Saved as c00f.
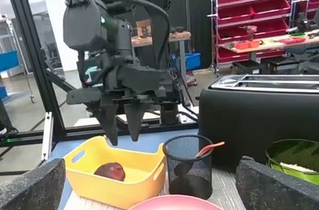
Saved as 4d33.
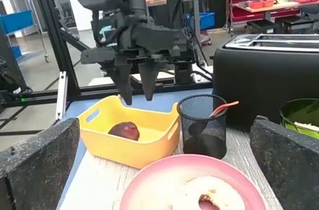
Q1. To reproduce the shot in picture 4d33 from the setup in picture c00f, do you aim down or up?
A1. down

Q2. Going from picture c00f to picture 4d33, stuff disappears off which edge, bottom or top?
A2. top

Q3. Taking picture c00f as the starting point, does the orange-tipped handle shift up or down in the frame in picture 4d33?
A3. up

